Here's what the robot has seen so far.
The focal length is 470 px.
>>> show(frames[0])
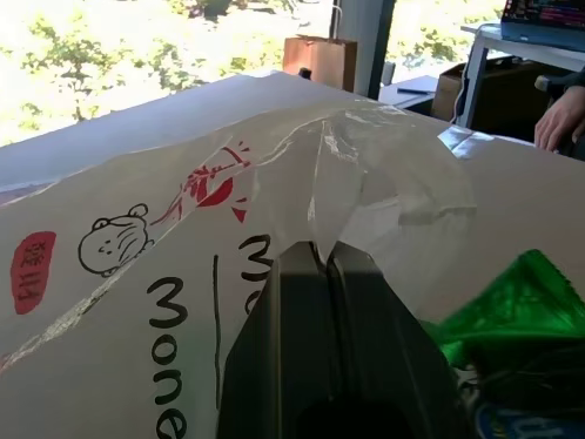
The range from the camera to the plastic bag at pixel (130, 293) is 10 centimeters.
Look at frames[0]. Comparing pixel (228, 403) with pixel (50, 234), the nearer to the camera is pixel (228, 403).
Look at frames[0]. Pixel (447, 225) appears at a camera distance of 13 centimeters.
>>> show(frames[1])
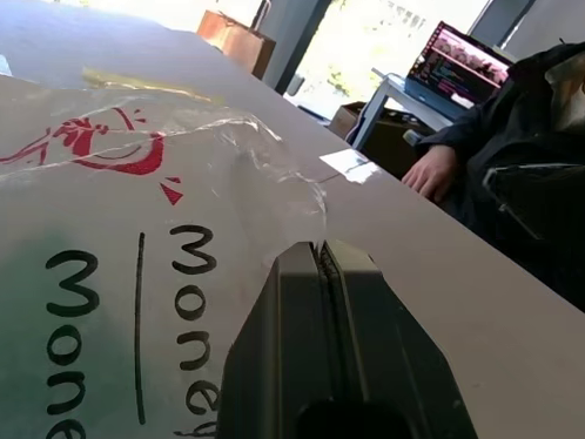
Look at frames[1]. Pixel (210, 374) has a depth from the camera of 9 centimeters.
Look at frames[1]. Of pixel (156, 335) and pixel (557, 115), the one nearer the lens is pixel (156, 335).
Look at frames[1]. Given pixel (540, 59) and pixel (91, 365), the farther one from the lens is pixel (540, 59).
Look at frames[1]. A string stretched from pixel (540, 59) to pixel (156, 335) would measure 102 centimeters.
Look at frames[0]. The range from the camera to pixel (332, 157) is 12 centimeters.
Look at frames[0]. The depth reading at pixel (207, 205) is 12 centimeters.
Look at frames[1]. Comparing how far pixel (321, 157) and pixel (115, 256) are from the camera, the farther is pixel (321, 157).
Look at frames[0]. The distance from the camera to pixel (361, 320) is 7 centimeters.
